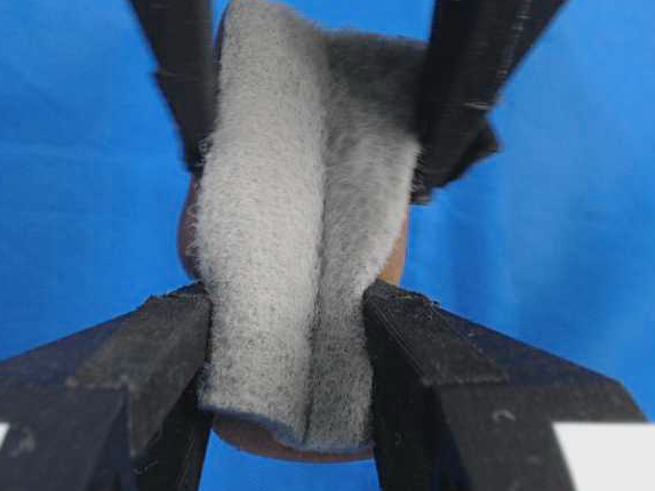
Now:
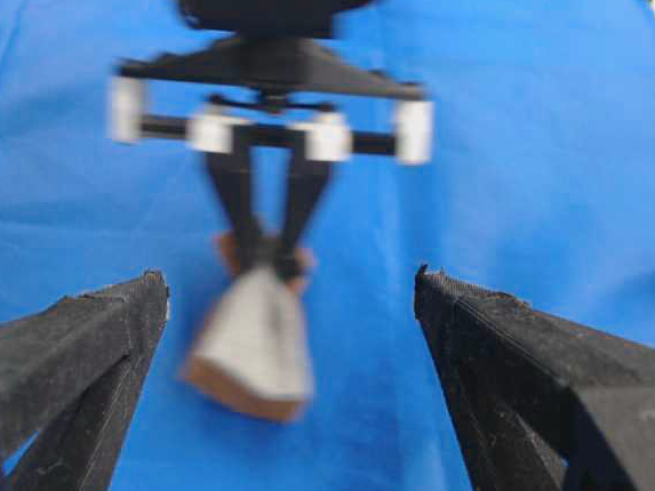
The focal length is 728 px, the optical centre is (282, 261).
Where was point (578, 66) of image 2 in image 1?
out of view
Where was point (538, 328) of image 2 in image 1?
on the gripper
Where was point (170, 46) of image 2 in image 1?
out of view
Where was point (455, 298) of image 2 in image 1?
on the gripper
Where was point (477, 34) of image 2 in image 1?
out of view
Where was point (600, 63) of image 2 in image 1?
out of view
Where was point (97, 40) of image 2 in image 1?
out of view
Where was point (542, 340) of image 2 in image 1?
on the gripper
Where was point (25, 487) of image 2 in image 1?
on the gripper
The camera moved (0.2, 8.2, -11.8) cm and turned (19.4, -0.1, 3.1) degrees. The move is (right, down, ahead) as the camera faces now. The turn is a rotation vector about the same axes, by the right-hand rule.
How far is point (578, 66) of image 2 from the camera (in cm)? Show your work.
In image 1: out of view, so can't triangulate
Estimated depth ≈ 52.2 cm
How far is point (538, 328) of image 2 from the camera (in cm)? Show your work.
In image 1: it moves with the camera, so can't triangulate
Estimated depth ≈ 11.7 cm
